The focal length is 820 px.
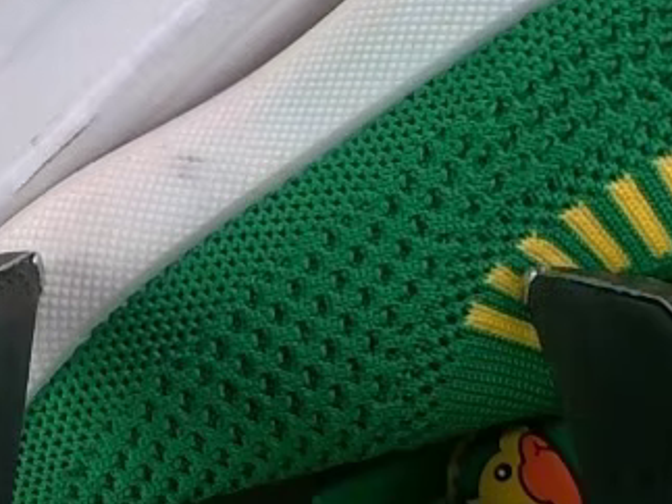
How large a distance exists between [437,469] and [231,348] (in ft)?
0.106

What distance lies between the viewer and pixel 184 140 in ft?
0.383

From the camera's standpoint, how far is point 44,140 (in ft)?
0.432

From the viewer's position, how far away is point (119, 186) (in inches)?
4.54

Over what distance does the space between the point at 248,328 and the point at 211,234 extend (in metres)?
0.014

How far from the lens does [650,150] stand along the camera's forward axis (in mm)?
105

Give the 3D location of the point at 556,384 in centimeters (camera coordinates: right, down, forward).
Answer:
(2.5, 1.5, 9.8)

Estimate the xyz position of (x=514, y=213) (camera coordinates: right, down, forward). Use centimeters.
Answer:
(2.2, -0.5, 10.8)

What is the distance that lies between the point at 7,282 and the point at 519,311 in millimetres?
62

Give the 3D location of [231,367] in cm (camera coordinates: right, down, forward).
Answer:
(-1.4, 1.5, 10.8)

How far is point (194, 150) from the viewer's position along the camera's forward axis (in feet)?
0.378

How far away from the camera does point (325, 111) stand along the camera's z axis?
11.3 centimetres

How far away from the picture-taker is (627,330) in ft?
0.277

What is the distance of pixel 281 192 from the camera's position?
4.41 inches

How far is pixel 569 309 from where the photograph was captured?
0.096m
